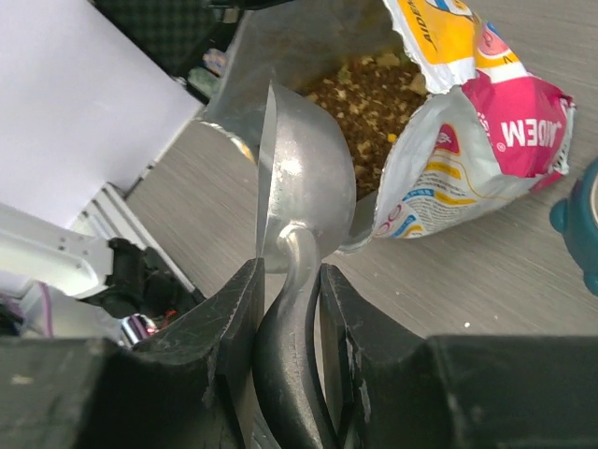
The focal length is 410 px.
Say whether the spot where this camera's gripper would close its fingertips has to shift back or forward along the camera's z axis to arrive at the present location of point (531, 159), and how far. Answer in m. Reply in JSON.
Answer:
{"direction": "forward", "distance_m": 0.172}

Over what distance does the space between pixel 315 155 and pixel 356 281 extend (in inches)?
13.53

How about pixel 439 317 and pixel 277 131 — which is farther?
pixel 439 317

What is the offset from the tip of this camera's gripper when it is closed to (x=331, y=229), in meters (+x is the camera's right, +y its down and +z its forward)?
(0.017, -0.015, 0.020)

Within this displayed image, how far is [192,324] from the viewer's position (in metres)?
0.088

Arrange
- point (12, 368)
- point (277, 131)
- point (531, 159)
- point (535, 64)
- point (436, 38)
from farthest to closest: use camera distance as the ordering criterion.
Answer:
point (535, 64) → point (531, 159) → point (436, 38) → point (277, 131) → point (12, 368)

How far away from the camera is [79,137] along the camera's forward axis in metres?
0.712

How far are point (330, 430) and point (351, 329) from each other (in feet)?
0.080

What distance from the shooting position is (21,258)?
40.1 centimetres

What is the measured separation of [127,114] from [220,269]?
0.370 m

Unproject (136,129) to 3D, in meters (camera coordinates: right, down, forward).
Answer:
(-0.311, -0.182, 0.772)

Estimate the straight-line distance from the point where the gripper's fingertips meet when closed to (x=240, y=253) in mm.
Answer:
444

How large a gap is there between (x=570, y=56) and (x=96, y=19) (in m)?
0.670

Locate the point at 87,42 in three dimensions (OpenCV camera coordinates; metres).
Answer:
(-0.338, -0.291, 0.641)

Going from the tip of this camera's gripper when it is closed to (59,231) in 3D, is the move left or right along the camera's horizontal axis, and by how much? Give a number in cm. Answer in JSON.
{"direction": "left", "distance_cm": 26.0}

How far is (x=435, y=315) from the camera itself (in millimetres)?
438

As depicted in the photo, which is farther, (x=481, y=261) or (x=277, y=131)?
(x=481, y=261)

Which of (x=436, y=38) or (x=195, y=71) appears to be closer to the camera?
(x=436, y=38)

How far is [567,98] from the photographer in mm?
400

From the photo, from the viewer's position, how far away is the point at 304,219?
162mm

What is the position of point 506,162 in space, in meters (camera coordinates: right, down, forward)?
(0.160, -0.048, 0.310)

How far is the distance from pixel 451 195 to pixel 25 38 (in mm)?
636

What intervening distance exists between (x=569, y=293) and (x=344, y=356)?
0.406 metres

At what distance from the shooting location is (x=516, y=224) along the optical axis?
436mm

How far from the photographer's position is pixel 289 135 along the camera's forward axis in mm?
168

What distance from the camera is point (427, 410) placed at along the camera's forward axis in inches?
1.54

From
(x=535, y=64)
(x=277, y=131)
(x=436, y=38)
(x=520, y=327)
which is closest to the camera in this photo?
(x=277, y=131)
